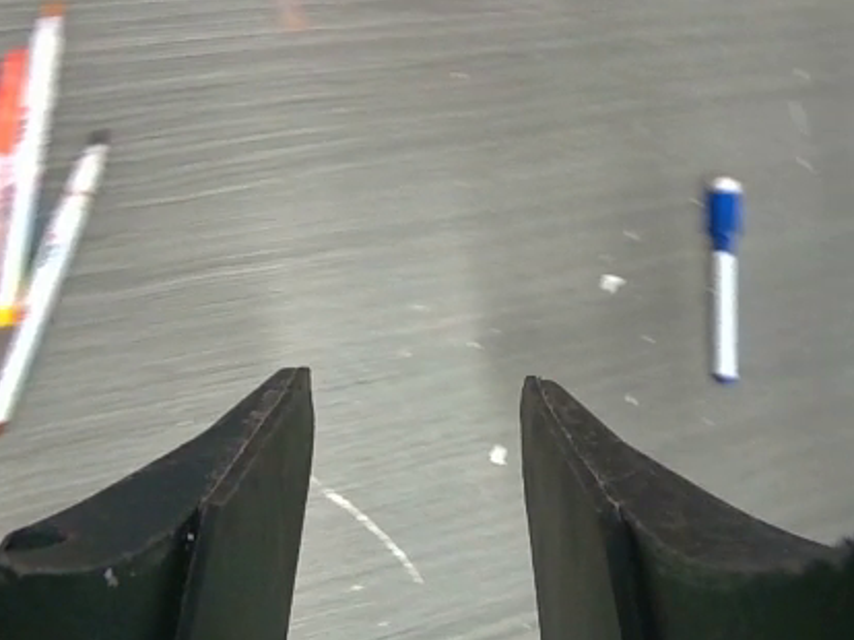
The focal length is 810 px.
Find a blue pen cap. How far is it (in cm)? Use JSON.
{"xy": [725, 190], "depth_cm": 42.9}
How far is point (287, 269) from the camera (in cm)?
37.0
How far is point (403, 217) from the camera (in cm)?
38.6
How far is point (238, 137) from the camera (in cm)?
36.2
